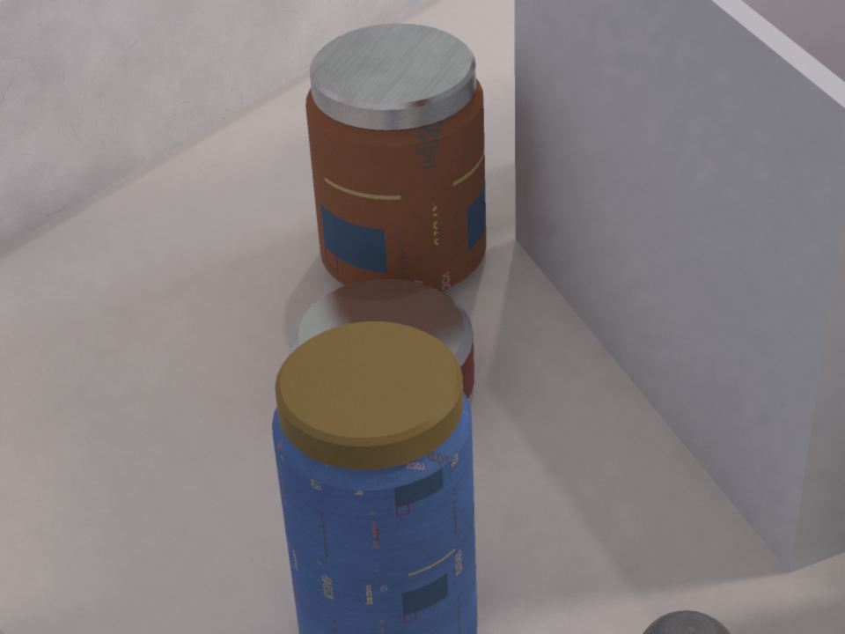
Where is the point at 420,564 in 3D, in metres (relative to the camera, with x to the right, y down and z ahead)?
(-0.001, 0.089, 0.580)

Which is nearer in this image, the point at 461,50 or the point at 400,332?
the point at 400,332

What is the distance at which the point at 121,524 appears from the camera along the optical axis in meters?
0.71

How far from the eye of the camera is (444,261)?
807mm

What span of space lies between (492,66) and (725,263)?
15.14 inches

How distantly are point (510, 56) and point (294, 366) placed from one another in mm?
480

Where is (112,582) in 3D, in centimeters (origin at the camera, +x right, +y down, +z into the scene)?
(-13.0, 11.2, 68.1)

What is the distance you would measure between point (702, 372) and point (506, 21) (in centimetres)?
41.4

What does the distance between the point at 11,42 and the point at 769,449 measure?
1.413 feet

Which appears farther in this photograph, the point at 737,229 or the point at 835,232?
the point at 737,229

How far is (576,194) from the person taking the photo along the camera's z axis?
76.6cm

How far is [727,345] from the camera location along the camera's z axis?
2.180 feet

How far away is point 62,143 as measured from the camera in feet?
2.87

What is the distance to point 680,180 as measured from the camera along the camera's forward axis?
2.171 feet

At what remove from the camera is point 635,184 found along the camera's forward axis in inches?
27.69

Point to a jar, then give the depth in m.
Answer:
(398, 156), 0.760 m

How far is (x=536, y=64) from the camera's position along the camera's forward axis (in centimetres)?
76.7

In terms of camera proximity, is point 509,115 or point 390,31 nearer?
point 390,31
